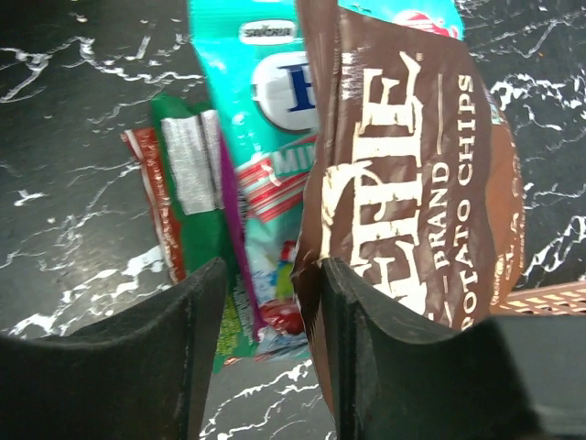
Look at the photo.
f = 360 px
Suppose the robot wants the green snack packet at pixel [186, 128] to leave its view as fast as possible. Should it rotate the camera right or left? right
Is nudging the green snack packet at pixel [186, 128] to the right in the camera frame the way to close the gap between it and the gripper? yes
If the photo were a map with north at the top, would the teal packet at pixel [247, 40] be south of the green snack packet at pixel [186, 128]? no
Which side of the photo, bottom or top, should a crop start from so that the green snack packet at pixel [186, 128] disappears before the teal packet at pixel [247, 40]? bottom
